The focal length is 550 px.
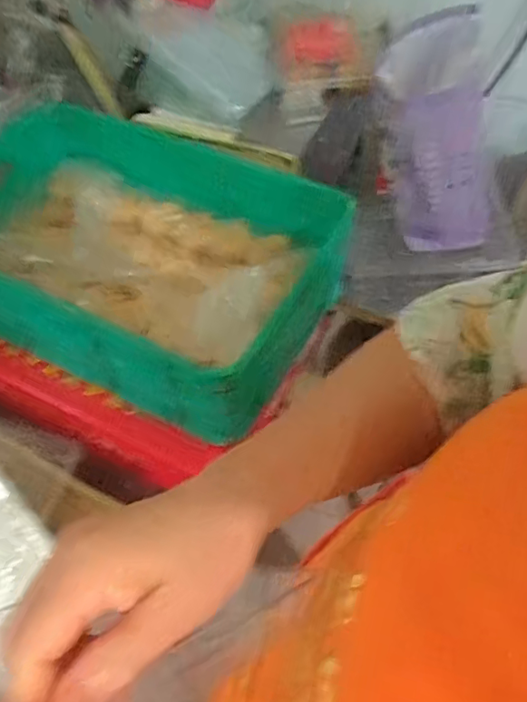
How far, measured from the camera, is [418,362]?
32.3 centimetres

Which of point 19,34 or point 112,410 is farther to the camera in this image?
point 19,34

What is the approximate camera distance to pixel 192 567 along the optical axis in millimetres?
232

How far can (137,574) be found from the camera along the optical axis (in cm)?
22.4

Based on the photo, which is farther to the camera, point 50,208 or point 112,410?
point 50,208

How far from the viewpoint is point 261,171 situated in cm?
77.9

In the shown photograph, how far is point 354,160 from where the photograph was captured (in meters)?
1.10

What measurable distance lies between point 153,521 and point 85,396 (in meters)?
0.54

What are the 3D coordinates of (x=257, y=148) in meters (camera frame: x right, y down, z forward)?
(-0.010, -0.311, 0.872)

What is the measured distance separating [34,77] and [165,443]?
945 millimetres

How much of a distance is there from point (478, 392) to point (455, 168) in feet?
2.08

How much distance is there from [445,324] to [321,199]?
0.50m

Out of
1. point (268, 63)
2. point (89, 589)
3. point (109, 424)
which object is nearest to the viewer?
point (89, 589)

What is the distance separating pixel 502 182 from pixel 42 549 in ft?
3.40

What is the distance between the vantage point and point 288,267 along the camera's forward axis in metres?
0.79

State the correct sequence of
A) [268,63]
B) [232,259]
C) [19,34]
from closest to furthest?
[232,259] < [268,63] < [19,34]

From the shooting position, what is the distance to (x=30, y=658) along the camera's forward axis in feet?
0.67

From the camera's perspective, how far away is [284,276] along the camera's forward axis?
77.6cm

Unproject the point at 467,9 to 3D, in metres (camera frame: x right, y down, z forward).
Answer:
(0.310, -0.518, 0.879)

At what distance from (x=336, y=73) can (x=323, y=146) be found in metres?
0.12

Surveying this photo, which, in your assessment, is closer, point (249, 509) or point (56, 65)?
point (249, 509)

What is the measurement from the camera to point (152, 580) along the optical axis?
225 millimetres

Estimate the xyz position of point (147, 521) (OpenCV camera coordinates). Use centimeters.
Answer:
(-5.0, 7.4, 23.4)
